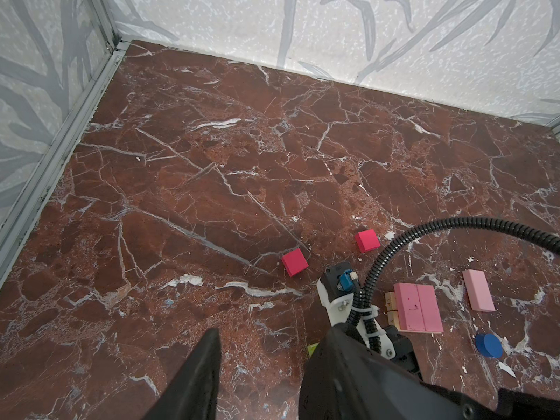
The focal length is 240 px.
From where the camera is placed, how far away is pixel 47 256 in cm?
31.0

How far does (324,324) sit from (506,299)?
1.109 ft

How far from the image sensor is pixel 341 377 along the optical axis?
0.246 feet

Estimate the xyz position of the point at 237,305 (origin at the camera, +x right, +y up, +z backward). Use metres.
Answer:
(-0.060, -0.125, -0.329)

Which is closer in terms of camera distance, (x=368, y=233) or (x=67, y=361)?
(x=67, y=361)

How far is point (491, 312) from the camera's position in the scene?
1.306ft

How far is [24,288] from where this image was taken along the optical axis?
291 millimetres

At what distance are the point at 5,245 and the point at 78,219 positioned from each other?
9.0 cm

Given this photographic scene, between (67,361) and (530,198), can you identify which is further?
(530,198)

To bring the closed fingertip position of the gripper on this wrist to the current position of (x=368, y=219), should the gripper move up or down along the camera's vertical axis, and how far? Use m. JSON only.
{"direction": "up", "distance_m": 0.034}

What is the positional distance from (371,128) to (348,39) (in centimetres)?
19.9

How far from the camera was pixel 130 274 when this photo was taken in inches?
12.58

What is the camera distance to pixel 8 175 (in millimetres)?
359

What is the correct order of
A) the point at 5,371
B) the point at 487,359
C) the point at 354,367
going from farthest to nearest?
1. the point at 487,359
2. the point at 5,371
3. the point at 354,367

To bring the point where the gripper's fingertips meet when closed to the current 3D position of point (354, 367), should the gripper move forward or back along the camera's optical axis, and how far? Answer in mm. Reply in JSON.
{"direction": "back", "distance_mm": 22}

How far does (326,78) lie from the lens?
578mm

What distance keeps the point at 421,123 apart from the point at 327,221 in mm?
374

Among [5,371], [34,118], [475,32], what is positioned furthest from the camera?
[475,32]

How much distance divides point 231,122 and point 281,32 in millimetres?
242

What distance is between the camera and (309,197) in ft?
1.395

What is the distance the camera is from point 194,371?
0.071m

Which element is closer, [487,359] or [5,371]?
[5,371]

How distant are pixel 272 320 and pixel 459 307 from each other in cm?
31.3

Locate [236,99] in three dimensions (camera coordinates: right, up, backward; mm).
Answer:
(-92, 218, -494)

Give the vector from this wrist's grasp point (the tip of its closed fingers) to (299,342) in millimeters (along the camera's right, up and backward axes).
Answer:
(29, -119, -230)

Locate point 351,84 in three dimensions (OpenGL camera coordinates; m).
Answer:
(0.177, 0.292, -0.587)

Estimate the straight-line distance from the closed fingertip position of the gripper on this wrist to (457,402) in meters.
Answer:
0.102
